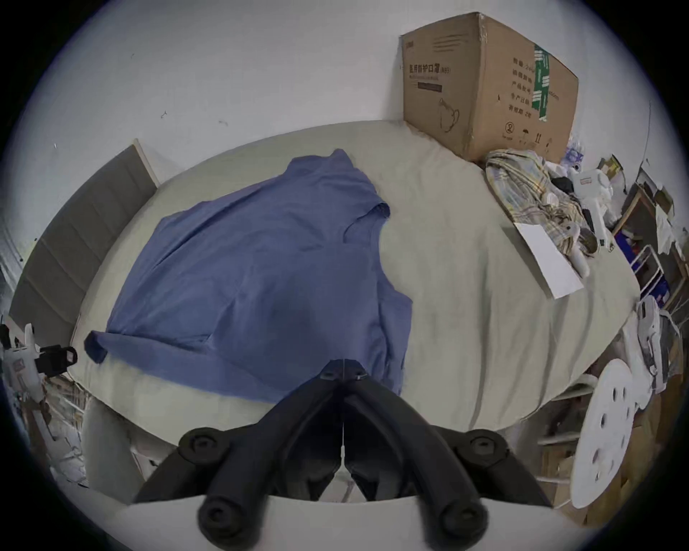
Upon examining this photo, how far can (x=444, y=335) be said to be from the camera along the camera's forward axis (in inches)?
8.01

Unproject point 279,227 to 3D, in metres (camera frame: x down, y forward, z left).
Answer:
(-0.083, 0.330, 0.112)

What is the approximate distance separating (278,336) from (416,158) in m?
0.544

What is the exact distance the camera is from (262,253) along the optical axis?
0.975ft

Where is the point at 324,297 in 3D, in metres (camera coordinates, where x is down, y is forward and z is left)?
(0.026, 0.239, 0.023)

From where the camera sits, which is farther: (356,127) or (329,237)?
(356,127)

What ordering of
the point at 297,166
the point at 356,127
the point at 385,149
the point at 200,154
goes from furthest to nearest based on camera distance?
the point at 200,154
the point at 356,127
the point at 385,149
the point at 297,166

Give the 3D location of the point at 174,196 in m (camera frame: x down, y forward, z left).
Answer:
(-0.325, 0.595, 0.693)

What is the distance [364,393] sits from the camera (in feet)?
0.242

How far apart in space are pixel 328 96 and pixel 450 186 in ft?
2.677

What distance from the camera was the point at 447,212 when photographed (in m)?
0.329

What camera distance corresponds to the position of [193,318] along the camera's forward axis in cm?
23.7

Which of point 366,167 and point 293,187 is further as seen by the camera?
point 366,167

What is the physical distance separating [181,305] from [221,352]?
4.81 inches

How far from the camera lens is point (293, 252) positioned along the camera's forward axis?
0.293m

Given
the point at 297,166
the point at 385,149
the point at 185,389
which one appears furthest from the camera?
the point at 385,149

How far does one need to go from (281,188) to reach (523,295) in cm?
49.0

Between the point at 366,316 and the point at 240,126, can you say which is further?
the point at 240,126

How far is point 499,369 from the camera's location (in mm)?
168

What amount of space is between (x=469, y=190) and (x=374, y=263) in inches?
12.32

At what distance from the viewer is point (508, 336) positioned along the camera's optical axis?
0.615 ft

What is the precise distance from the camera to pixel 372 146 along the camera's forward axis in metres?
0.557

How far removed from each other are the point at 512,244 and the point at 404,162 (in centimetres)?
33.8
